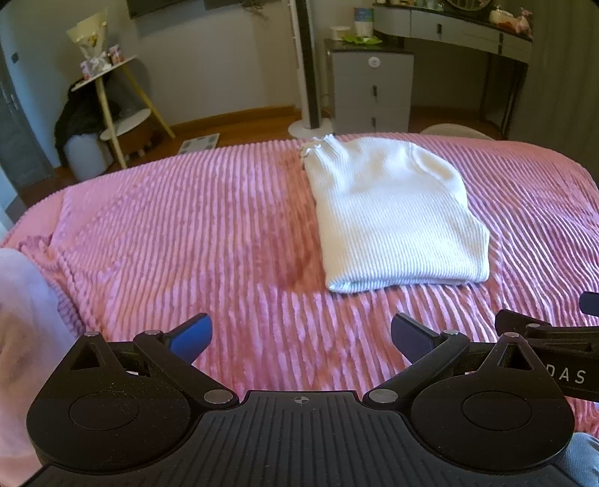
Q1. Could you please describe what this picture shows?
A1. A black two-fingered gripper is held over a bed with a pink ribbed cover, on which a white knit garment lies folded, with furniture in the background.

Q2. From the camera, how far is the pink ribbed bedspread near x=188, y=239? Use inches.
A2. 15.4

Q3. Which sits in front relative to the camera, the white ribbed sweater near x=393, y=214 or pixel x=282, y=83?
A3. white ribbed sweater near x=393, y=214

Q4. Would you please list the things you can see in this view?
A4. I can see a black gripper, a pink ribbed bedspread, a white knit garment, a small side table with a bouquet, a grey drawer unit and a dressing table.

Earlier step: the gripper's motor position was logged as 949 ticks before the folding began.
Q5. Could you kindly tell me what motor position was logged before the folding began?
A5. 949 ticks

